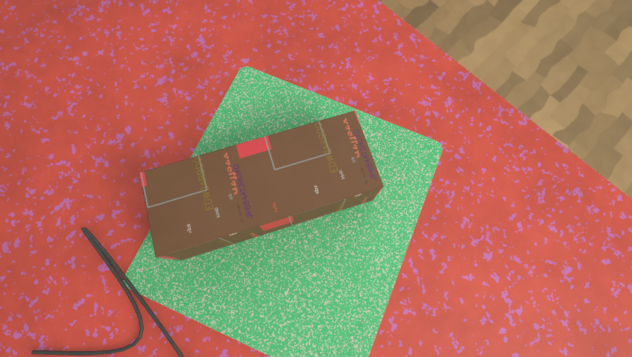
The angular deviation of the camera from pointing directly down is 15°.
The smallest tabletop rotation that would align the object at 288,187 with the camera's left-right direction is 18°.
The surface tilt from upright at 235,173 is 90°.
